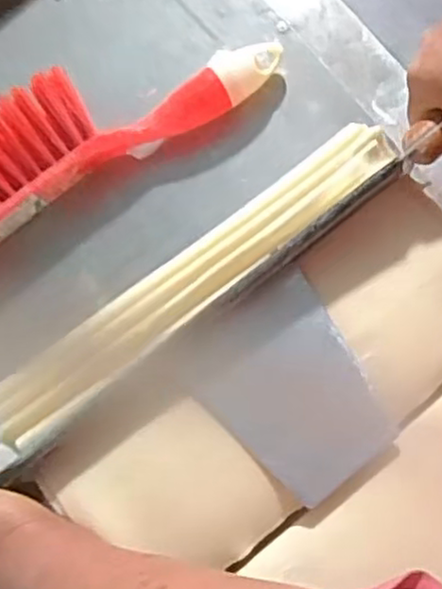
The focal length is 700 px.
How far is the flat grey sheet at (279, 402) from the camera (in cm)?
36.1
